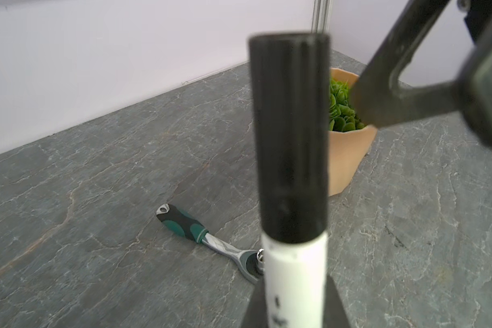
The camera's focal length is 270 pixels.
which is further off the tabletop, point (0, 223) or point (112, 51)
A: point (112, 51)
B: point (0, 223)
A: point (112, 51)
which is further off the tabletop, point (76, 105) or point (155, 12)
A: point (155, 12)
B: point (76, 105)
A: point (155, 12)
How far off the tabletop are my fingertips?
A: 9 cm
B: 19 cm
B: 19 cm
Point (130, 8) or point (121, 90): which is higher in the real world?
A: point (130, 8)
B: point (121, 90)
A: point (130, 8)
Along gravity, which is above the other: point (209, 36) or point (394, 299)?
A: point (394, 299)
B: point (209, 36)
B: point (209, 36)
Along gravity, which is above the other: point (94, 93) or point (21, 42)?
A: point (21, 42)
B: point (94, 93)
A: point (21, 42)
